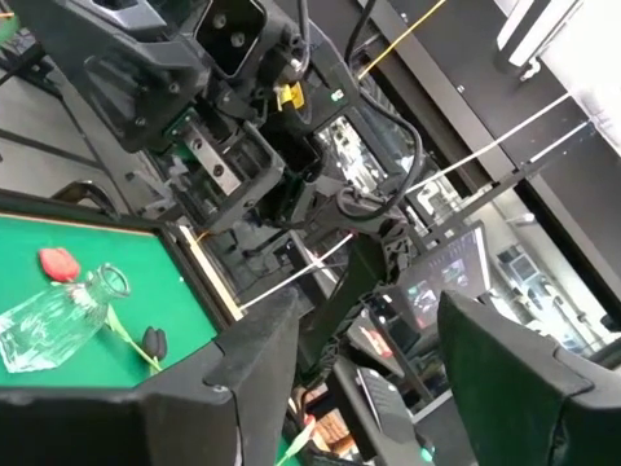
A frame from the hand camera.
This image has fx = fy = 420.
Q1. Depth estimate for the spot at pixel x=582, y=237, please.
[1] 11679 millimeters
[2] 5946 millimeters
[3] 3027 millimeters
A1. 3

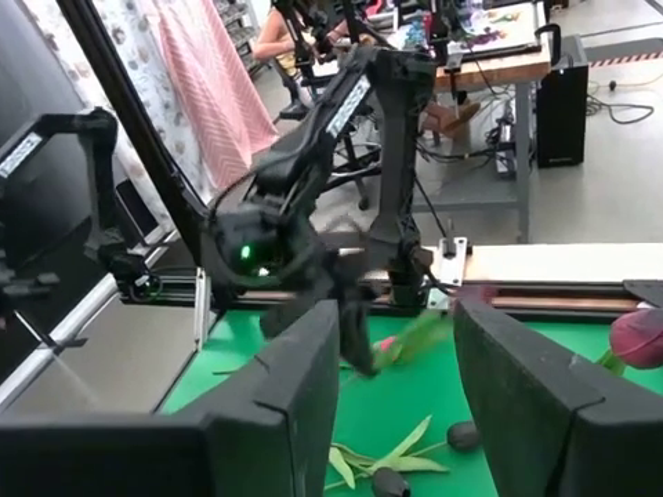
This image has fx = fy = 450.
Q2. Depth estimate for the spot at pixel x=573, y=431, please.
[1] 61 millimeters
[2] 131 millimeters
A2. 1

